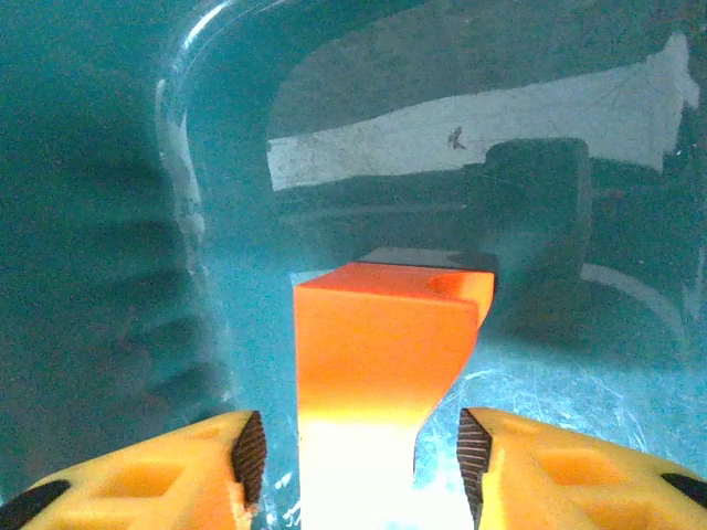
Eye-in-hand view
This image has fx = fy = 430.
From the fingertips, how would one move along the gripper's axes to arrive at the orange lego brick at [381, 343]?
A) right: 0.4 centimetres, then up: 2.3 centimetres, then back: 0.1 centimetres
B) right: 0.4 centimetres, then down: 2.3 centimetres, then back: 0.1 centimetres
A)
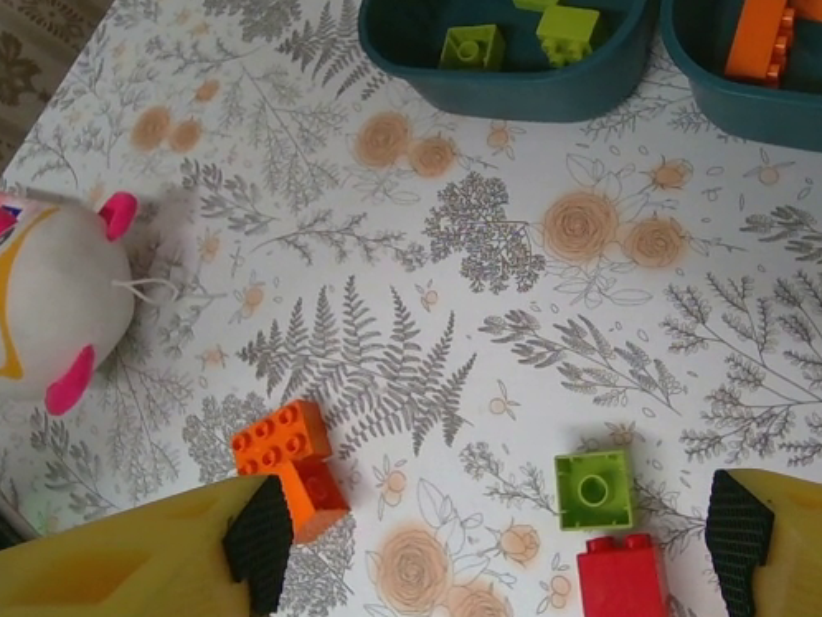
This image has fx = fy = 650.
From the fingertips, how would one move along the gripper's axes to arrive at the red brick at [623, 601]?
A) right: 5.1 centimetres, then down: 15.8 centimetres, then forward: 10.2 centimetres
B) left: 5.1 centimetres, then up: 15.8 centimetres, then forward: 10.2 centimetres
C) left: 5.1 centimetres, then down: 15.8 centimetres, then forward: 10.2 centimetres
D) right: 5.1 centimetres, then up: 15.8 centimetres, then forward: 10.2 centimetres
A)
